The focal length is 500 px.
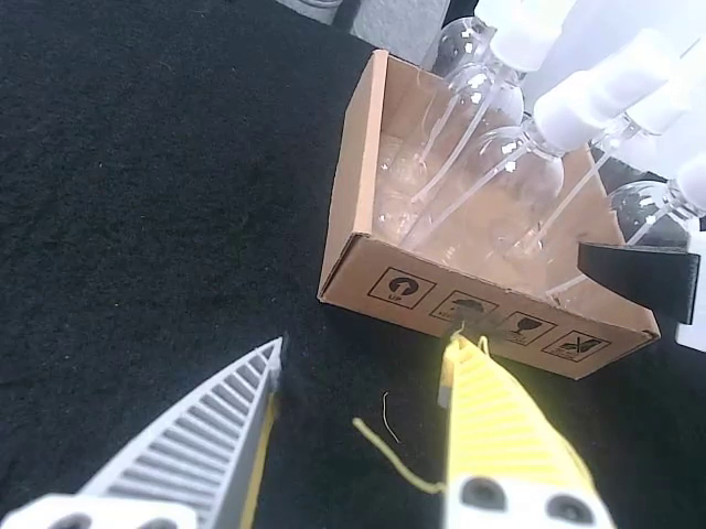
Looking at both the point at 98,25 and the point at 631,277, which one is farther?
the point at 98,25

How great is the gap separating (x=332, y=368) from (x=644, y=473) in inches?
6.55

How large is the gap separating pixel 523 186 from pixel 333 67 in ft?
0.67

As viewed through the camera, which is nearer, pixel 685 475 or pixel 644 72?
pixel 644 72

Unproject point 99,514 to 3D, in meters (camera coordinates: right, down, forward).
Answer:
(-0.032, 0.034, 0.067)

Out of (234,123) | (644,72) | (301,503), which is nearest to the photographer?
(644,72)

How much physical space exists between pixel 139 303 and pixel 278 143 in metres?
0.13

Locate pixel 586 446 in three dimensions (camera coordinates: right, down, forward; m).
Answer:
(0.118, 0.091, 0.243)

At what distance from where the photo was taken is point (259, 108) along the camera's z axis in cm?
30.1

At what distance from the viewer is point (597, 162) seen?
259mm

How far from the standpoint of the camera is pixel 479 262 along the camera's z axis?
0.29m

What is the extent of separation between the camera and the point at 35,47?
26.5 cm

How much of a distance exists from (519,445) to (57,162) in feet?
0.73

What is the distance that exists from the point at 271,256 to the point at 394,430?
96 mm

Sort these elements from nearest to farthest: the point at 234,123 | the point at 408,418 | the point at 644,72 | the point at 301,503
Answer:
the point at 644,72, the point at 301,503, the point at 408,418, the point at 234,123

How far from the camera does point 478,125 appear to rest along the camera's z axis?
0.743ft

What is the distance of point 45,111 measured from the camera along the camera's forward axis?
24.2 cm

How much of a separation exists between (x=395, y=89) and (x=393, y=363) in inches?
6.55

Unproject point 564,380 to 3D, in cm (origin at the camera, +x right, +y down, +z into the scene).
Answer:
(11.6, 6.4, 26.3)

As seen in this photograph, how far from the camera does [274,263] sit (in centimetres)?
23.7

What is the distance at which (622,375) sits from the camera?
0.28 metres

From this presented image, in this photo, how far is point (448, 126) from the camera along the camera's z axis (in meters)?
0.26

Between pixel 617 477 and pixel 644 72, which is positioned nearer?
pixel 644 72
